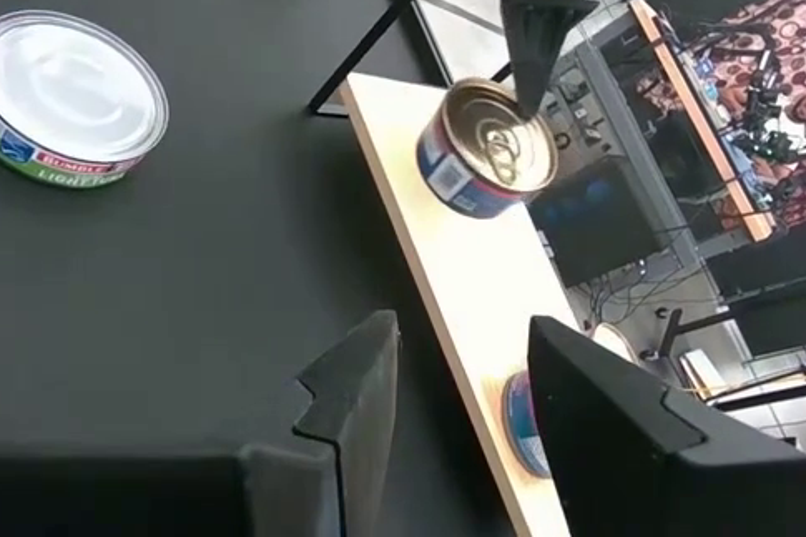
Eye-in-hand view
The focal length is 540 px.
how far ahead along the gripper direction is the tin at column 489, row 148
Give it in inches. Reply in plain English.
Only counting the approach direction, the tin at column 489, row 148 is forward of the fingertip plane by 9 inches.
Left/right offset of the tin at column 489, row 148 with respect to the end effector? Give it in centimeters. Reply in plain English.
Compared with the fingertips, the tin at column 489, row 148 sits off to the side by 3 centimeters right.
